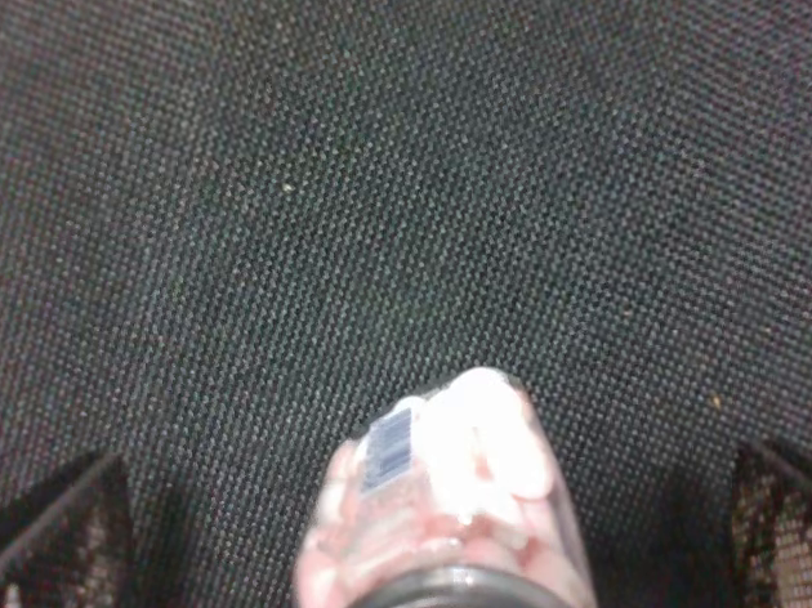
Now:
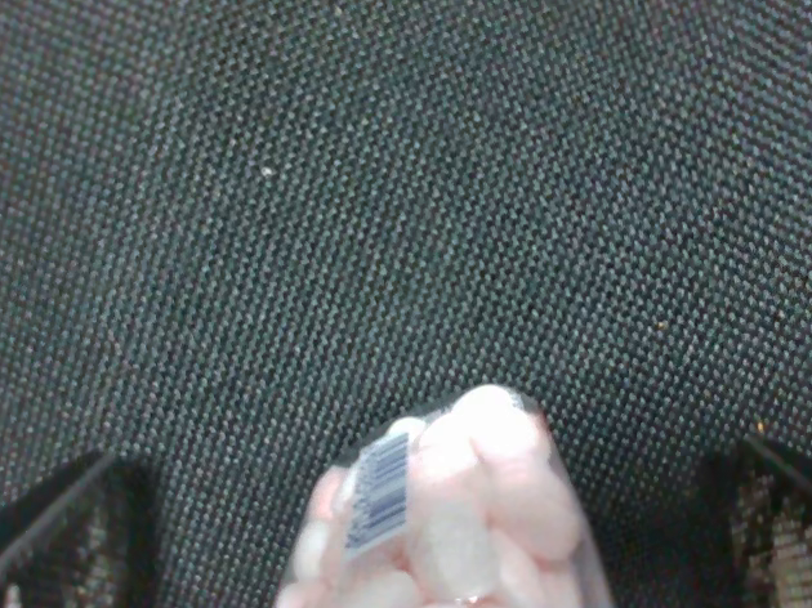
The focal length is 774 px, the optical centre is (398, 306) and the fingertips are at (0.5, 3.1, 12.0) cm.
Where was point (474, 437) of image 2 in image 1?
[469, 409]
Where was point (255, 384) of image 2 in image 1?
[278, 371]
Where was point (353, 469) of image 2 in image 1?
[365, 439]
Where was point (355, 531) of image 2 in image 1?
[368, 479]
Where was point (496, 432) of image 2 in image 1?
[488, 405]
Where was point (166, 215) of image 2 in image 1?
[203, 226]
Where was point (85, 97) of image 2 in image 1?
[134, 127]
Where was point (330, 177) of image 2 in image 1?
[341, 191]
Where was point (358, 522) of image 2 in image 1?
[371, 473]
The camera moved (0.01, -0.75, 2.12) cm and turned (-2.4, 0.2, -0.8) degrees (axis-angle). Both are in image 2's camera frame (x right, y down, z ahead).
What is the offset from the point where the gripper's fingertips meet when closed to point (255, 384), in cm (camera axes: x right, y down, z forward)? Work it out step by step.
Match in image 1: (278, 371)
Lens distortion: small
Without the rotation = (278, 371) rotated by (2.4, -0.2, 0.8) degrees = (275, 337)
Shift in y = 337 − 384 = -47 px
Pixels from centre = 337 − 306 = 31 px
Depth = (focal length × move down − pixels from centre × move ahead) / shift = (774 × (-0.75) − 31 × 2.12) / (-47) = (-580.5 − 65.72) / (-47) = -646.22 / (-47) = 13.7 cm
Right of the camera = (x − centre x) × depth / focal length = (255 − 398) × 13.7 / 774 = -2.5 cm
Down from the camera = (y − centre y) × depth / focal length = (384 − 306) × 13.7 / 774 = 1.4 cm
Offset = (right, down, depth) − fingertips = (-2.5, 1.4, 13.7) − (0.5, 3.1, 12.0) = (-3.0, -1.7, 1.7) cm
Between the fingers? no
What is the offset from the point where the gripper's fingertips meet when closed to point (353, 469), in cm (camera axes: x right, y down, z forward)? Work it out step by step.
Match in image 1: (365, 439)
Lens distortion: small
Without the rotation = (365, 439) rotated by (2.4, -0.2, 0.8) degrees = (361, 405)
Shift in y = 405 − 469 = -64 px
Pixels from centre = 405 − 306 = 99 px
Depth = (focal length × move down − pixels from centre × move ahead) / shift = (774 × (-0.75) − 99 × 2.12) / (-64) = (-580.5 − 209.88) / (-64) = -790.38 / (-64) = 12.3 cm
Right of the camera = (x − centre x) × depth / focal length = (353 − 398) × 12.3 / 774 = -0.7 cm
Down from the camera = (y − centre y) × depth / focal length = (469 − 306) × 12.3 / 774 = 2.6 cm
Offset = (right, down, depth) − fingertips = (-0.7, 2.6, 12.3) − (0.5, 3.1, 12.0) = (-1.2, -0.5, 0.3) cm
Between the fingers? yes
